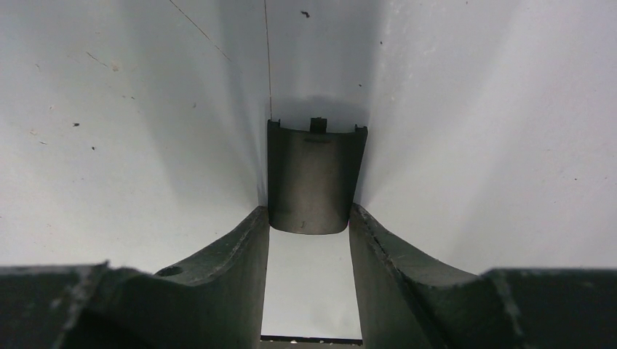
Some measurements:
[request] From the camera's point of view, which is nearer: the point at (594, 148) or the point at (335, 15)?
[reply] Going with the point at (335, 15).
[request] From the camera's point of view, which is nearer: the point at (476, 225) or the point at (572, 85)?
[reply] Going with the point at (572, 85).
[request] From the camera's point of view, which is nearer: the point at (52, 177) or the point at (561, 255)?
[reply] Going with the point at (52, 177).
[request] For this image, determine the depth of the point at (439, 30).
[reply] 4.0 in.
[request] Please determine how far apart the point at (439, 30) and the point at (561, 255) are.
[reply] 5.9 in
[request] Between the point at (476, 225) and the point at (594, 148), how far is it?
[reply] 2.2 in
